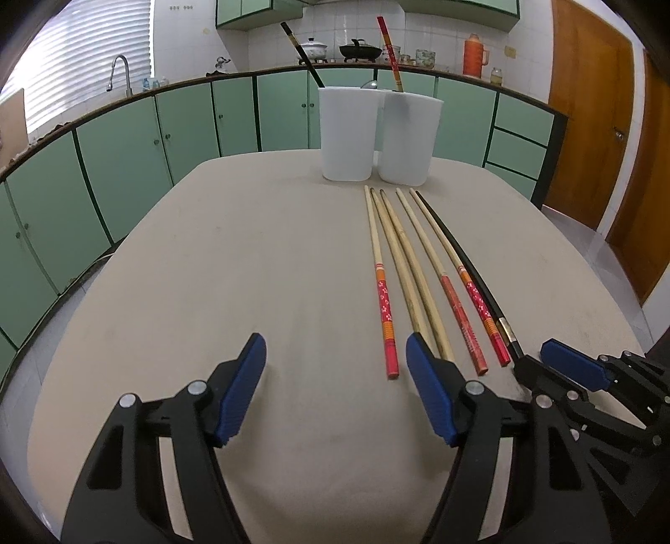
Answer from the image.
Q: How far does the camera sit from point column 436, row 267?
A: Somewhere near 0.187 meters.
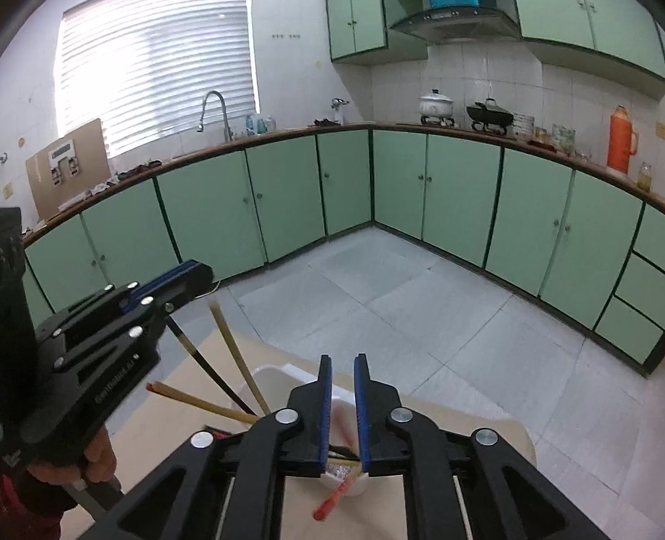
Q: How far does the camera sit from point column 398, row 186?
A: Somewhere near 1.703 meters.
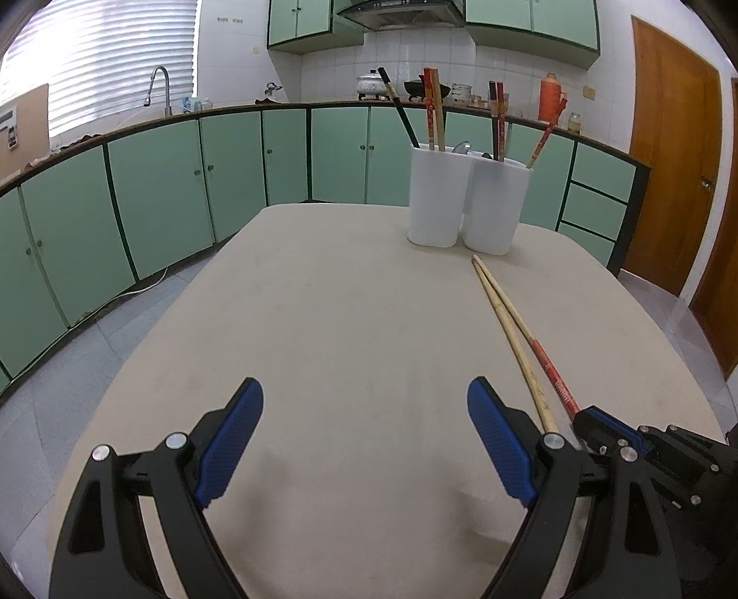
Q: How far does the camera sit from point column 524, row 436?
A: Somewhere near 0.076 meters.
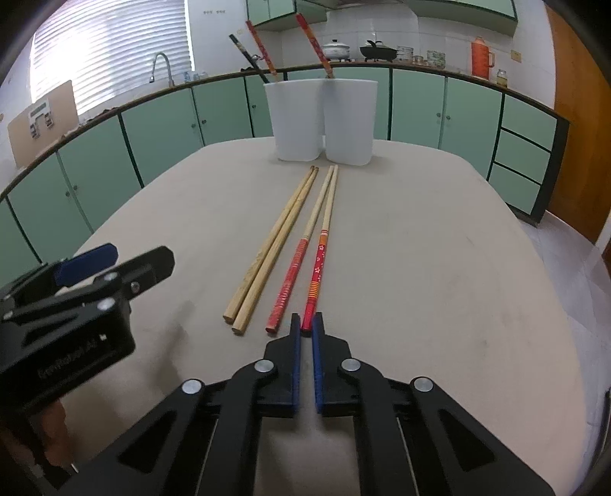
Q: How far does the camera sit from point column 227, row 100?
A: Somewhere near 1.274 meters.
